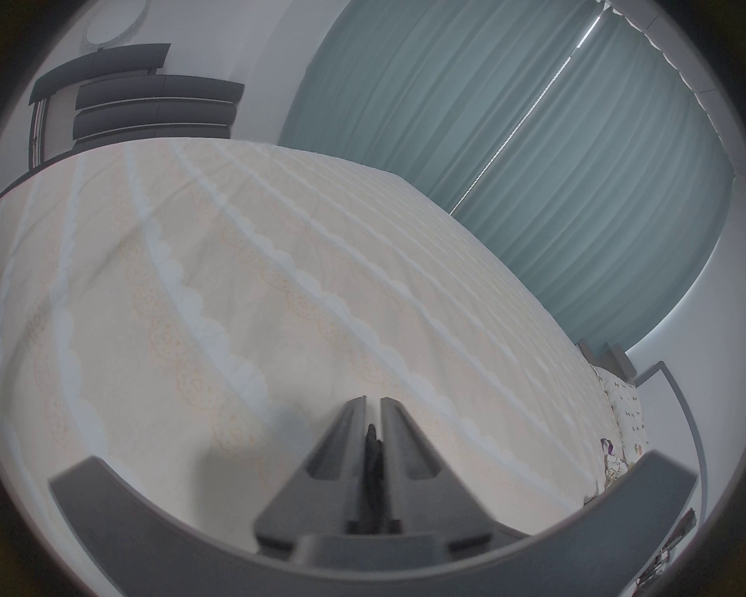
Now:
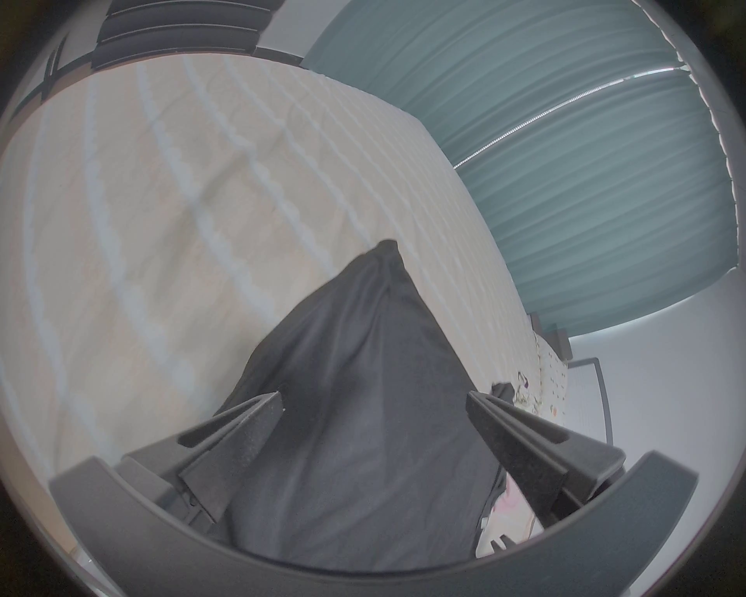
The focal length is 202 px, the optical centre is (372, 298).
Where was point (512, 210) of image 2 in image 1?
[524, 238]
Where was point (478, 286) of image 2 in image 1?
[538, 367]
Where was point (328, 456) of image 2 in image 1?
out of view
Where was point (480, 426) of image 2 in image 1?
on the gripper
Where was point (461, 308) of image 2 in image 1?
[533, 438]
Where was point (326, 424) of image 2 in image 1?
out of view
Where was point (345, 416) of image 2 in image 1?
out of view
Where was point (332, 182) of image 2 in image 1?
[207, 309]
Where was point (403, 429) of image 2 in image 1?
out of view
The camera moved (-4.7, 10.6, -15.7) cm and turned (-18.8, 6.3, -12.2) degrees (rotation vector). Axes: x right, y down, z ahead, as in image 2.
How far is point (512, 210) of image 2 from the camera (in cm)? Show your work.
In image 1: (524, 238)
Lens distortion: too large to triangulate
Depth by eye ~ 112.3 cm
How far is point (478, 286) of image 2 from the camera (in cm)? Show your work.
In image 1: (538, 367)
Lens distortion: too large to triangulate
Depth by eye ~ 49.8 cm
